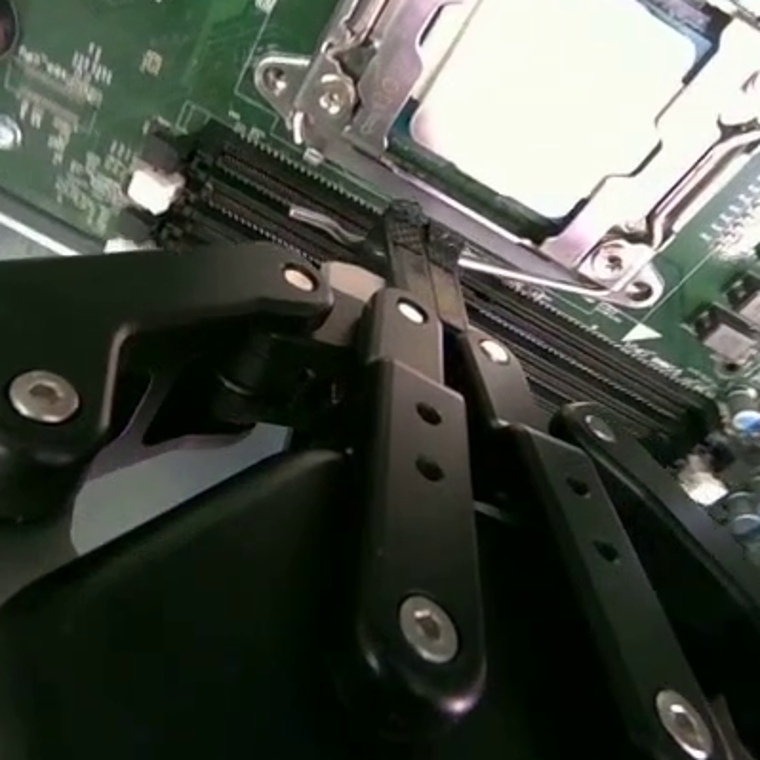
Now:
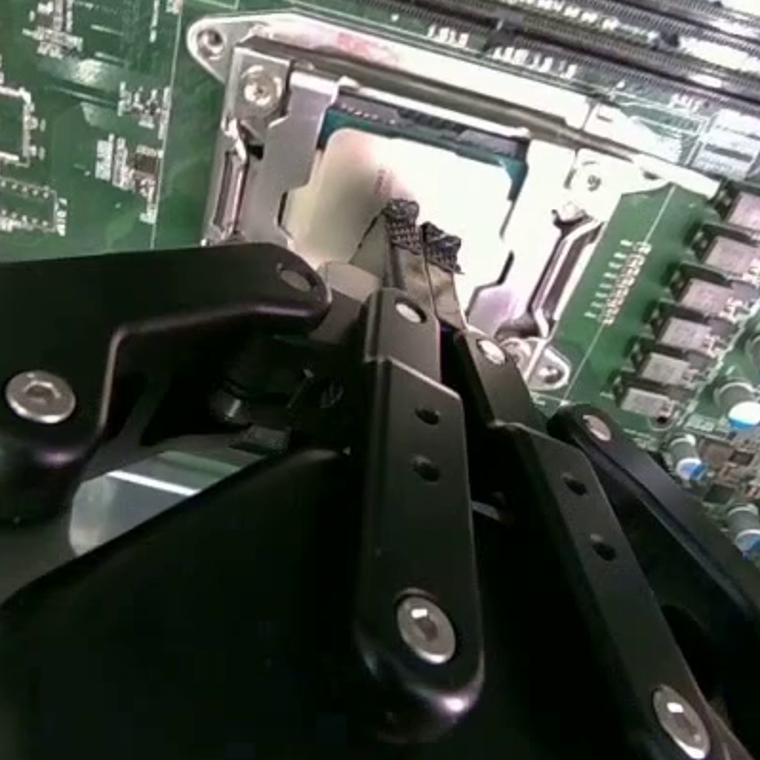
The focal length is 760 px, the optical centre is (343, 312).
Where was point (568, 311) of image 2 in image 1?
[688, 226]
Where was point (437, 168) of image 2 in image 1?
[618, 24]
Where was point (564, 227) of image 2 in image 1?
[726, 130]
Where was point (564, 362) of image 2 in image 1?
[658, 282]
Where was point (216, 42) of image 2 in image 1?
out of view
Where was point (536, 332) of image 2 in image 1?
[647, 240]
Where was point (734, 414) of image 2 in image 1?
out of view
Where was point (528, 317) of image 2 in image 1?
[645, 222]
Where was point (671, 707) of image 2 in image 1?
on the gripper
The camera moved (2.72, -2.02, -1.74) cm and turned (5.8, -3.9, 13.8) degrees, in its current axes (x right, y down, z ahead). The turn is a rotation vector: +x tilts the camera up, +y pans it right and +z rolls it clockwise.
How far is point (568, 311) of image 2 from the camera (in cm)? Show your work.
In image 1: (688, 226)
Lens distortion: small
Corrected for the turn = (688, 226) rotated by (-5.8, 3.9, -13.8) degrees = (725, 213)
Disparity in x = 725 − 568 = 157 px
Pixels from centre = 725 − 343 = 382 px
Depth = (focal length × move right − pixels from centre × move ahead) / disparity = (760 × 2.72 − 382 × (-1.74)) / 157 = (2067.2 − (-664.68)) / 157 = 2731.88 / 157 = 17.4 cm
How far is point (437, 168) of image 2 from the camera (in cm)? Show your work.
In image 1: (618, 24)
Lens distortion: small
Corrected for the turn = (618, 24) rotated by (-5.8, 3.9, -13.8) degrees = (599, 41)
Disparity in x = 599 − 437 = 162 px
Pixels from centre = 599 − 343 = 256 px
Depth = (focal length × move right − pixels from centre × move ahead) / disparity = (760 × 2.72 − 256 × (-1.74)) / 162 = (2067.2 − (-445.44)) / 162 = 2512.64 / 162 = 15.5 cm
